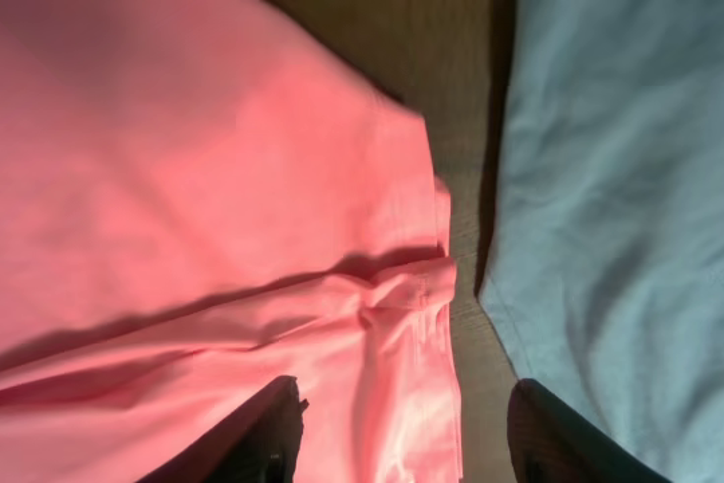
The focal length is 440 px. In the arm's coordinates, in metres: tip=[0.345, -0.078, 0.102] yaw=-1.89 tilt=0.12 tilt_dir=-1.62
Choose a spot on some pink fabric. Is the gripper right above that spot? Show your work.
Pink fabric: at (203, 168)
Where the gripper would land: (375, 222)
Gap right in the picture ≈ -0.071 m
Gap up in the picture ≈ 0.026 m
Picture right, in the arm's axes = (cos(yaw), sin(yaw)) = (cos(-1.89), sin(-1.89)) = (-0.314, -0.949)
Picture up, in the arm's axes = (-sin(yaw), cos(yaw)) = (0.949, -0.314)
Move = gap right × picture right + gap up × picture up = -0.071 × (-0.314, -0.949) + 0.026 × (0.949, -0.314) = (0.047, 0.059) m
Target = tip + move = (0.345, -0.078) + (0.047, 0.059) = (0.392, -0.019) m
Length of the move = √(0.047² + 0.059²) = 0.075 m
Lined up (within 0.02 m)? 0.075 ≥ 0.02, so no
